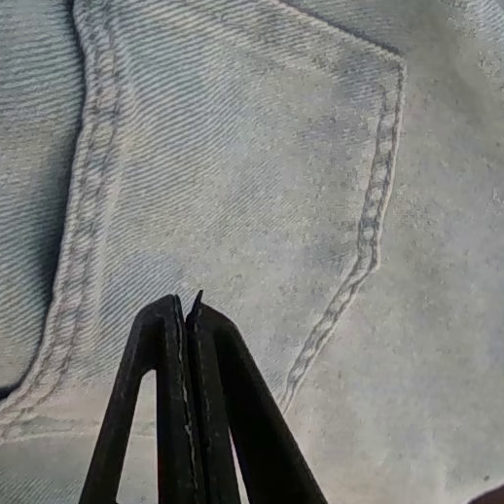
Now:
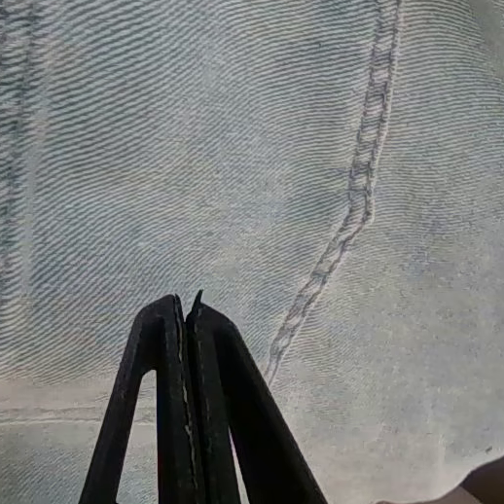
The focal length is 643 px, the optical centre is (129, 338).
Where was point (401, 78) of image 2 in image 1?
[403, 147]
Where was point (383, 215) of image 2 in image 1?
[388, 262]
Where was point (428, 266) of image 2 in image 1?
[428, 307]
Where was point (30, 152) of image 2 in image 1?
[107, 211]
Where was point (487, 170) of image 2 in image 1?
[479, 226]
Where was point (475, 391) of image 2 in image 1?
[472, 421]
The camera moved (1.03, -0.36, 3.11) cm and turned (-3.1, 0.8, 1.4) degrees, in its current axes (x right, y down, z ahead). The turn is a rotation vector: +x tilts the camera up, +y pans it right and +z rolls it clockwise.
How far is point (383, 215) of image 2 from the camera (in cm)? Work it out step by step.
Match in image 1: (388, 262)
Lens distortion: small
Corrected for the turn = (388, 262) rotated by (3.1, -0.8, -1.4) degrees = (377, 221)
Parallax in x = 377 - 383 = -6 px, too small to triangulate
Estimated depth ≈ 20.3 cm
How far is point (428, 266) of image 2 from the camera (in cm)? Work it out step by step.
Match in image 1: (428, 307)
Lens distortion: small
Corrected for the turn = (428, 307) rotated by (3.1, -0.8, -1.4) degrees = (417, 265)
Parallax in x = 417 - 428 = -11 px
Pixels from centre = 417 - 129 = 288 px
Depth = (focal length * move right - pixels from centre * move ahead) / parallax = (643 * 1.03 - 288 * 3.11) / (-11) = (662.29 - 895.68) / (-11) = -233.39 / (-11) = 21.2 cm
